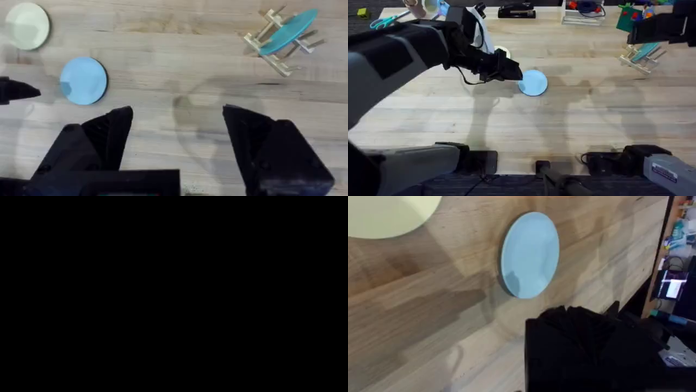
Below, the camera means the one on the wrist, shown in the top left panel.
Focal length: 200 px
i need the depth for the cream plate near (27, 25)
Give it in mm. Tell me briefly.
It's roughly 485 mm from the lens.

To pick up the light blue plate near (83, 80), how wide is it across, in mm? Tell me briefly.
The light blue plate near (83, 80): about 121 mm.

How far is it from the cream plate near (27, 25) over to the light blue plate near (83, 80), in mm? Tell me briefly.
I'd say 195 mm.

